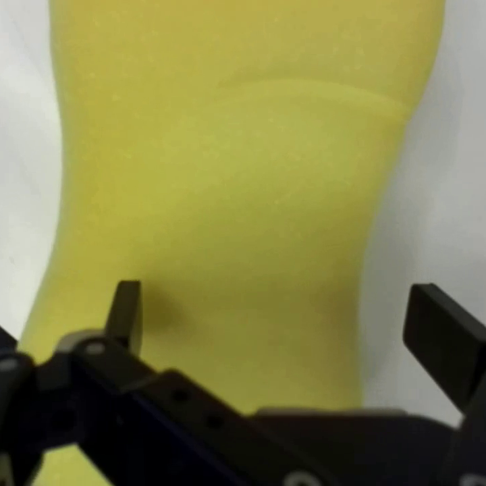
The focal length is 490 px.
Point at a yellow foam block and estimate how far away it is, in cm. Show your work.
Pixel: (237, 100)
Edges: (64, 180), (375, 208)
Size in the image = sqrt((375 - 64)**2 + (208 - 180)**2) = 312 px
True size ~ 10.8 cm
Depth = focal length * true size / size in the image = 490 * 10.8 / 312 = 17.0 cm
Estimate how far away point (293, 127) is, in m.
0.160
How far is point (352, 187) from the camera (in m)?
0.165
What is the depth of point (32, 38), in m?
0.223
